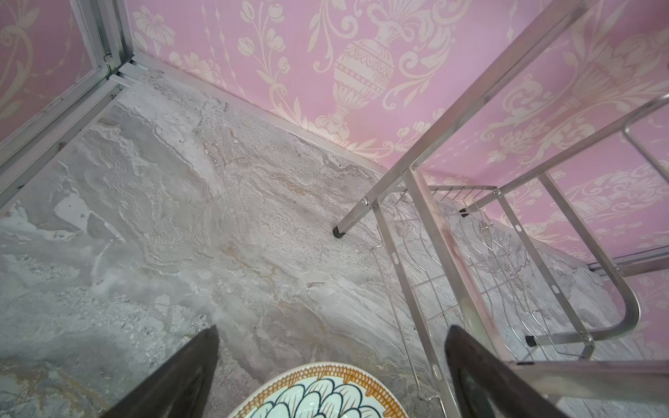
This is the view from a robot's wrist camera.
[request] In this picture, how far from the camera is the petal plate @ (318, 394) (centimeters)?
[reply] 19.0 cm, roughly.
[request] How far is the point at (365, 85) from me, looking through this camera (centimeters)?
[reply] About 34.9 cm from the camera.
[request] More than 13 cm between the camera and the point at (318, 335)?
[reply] Yes
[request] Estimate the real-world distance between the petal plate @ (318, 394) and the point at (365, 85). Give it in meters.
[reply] Estimated: 0.354 m.
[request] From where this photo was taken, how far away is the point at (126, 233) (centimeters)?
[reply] The point at (126, 233) sits about 21.8 cm away.
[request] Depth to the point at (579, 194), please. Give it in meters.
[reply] Maybe 0.477 m.
